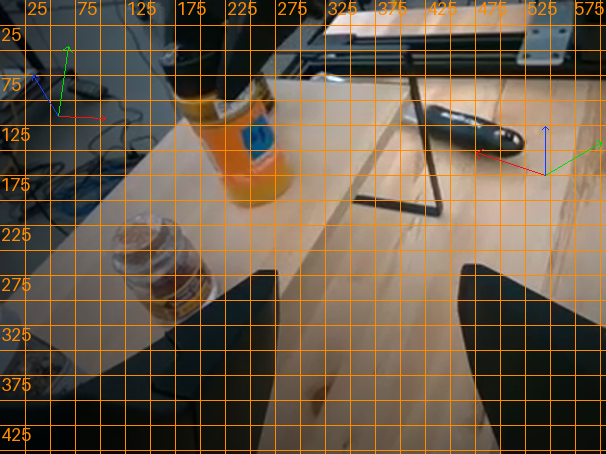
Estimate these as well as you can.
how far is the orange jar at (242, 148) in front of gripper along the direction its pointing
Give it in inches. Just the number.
9.3
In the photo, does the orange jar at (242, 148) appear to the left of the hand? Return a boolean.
true
